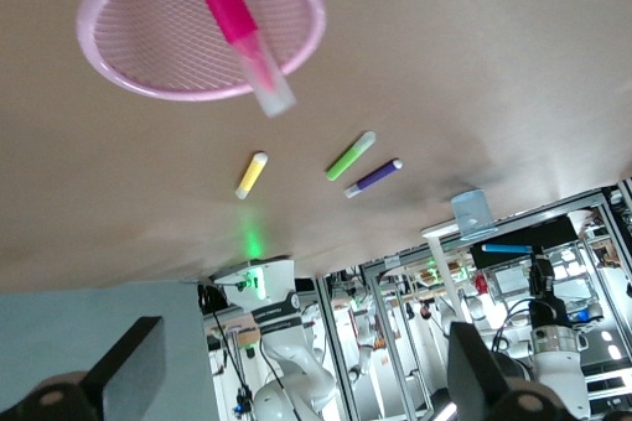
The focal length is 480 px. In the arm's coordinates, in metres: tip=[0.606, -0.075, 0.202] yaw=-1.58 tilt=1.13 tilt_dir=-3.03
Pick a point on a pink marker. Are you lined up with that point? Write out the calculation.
Pink marker: at (245, 47)
Spot straight below the gripper: (243, 74)
Error right in the picture ≈ 0.004 m
Error up in the picture ≈ 0.009 m
Picture right, in the arm's axes = (cos(yaw), sin(yaw)) = (cos(-1.58), sin(-1.58)) = (-0.009, -1.000)
Picture up, in the arm's axes = (-sin(yaw), cos(yaw)) = (1.000, -0.009)
Move = error right × picture right + error up × picture up = 0.004 × (-0.009, -1.000) + 0.009 × (1.000, -0.009) = (0.009, -0.004) m
New position = tip + move = (0.606, -0.075) + (0.009, -0.004) = (0.615, -0.079) m
Length of the move = √(0.009² + (-0.004)²) = 0.010 m
Lined up (within 0.02 m)? 0.010 < 0.02, so yes
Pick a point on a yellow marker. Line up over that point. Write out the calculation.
Yellow marker: at (259, 159)
Spot straight below the gripper: (243, 74)
Error right in the picture ≈ -0.027 m, after correcting for the viewing angle (in raw pixels, the point is right of the landing spot)
Error up in the picture ≈ -0.336 m
Picture right, in the arm's axes = (cos(yaw), sin(yaw)) = (cos(-1.58), sin(-1.58)) = (-0.009, -1.000)
Picture up, in the arm's axes = (-sin(yaw), cos(yaw)) = (1.000, -0.009)
Move = error right × picture right + error up × picture up = -0.027 × (-0.009, -1.000) + (-0.336) × (1.000, -0.009) = (-0.336, 0.030) m
New position = tip + move = (0.606, -0.075) + (-0.336, 0.030) = (0.270, -0.045) m
Length of the move = √((-0.336)² + 0.030²) = 0.337 m
Lined up to begin with (within 0.02 m)? 0.337 ≥ 0.02, so no
